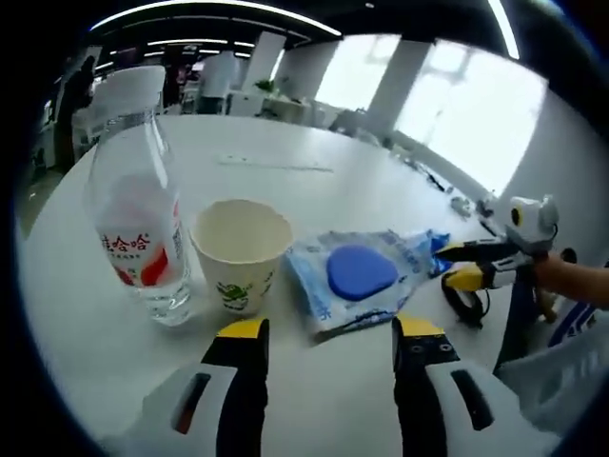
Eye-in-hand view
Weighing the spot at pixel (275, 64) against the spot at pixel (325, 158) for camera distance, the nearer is the spot at pixel (325, 158).
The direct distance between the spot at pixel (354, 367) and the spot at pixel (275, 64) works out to 5943 mm.
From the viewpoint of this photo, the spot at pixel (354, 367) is 153 mm away.
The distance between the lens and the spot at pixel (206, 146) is 404 mm.
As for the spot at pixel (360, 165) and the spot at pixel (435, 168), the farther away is the spot at pixel (435, 168).
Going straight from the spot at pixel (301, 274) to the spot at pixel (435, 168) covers 2511 mm.
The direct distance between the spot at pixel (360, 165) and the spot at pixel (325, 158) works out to 147 mm.
